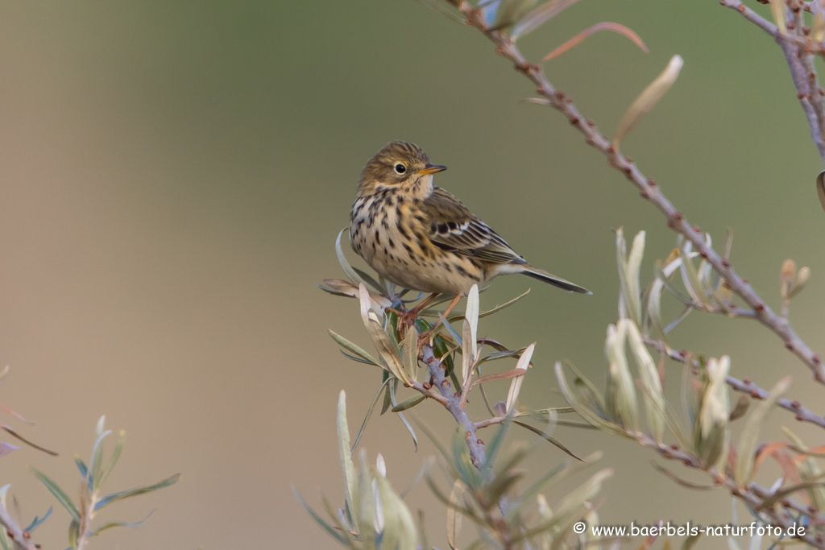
[request] How wide is the small bird, so I know how far to open the claw (cm)? Just the number.
[reply] 5.0
